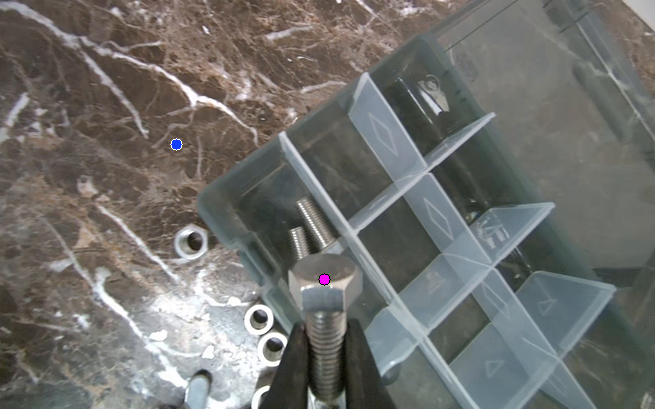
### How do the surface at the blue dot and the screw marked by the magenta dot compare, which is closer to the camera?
screw marked by the magenta dot

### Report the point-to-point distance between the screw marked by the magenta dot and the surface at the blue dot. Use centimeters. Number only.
17.7

